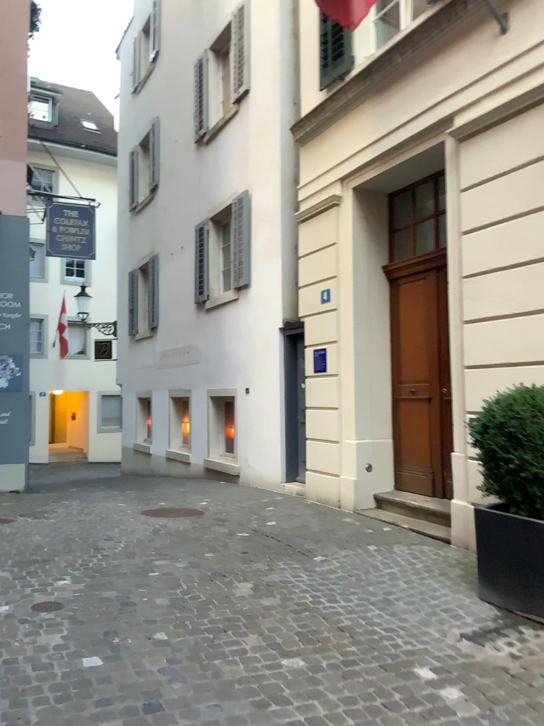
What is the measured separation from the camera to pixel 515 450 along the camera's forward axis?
371 cm

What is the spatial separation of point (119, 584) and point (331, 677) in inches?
66.7

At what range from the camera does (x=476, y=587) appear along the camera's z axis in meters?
4.13

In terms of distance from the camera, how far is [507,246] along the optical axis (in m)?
4.70

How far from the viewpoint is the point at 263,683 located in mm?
2730

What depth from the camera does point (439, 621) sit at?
359 centimetres

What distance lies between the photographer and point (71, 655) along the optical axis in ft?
9.43

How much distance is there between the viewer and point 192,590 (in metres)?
3.93

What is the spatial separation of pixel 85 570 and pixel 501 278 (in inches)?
149

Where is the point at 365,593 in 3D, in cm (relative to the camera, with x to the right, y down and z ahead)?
(63, 159, 403)

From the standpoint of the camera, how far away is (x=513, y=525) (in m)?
3.67

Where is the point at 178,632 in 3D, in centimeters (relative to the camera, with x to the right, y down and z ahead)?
(-49, 148, 323)

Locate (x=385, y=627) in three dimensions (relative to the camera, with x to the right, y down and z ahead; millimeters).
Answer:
(659, 1562, 3475)

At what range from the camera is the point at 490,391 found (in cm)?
482
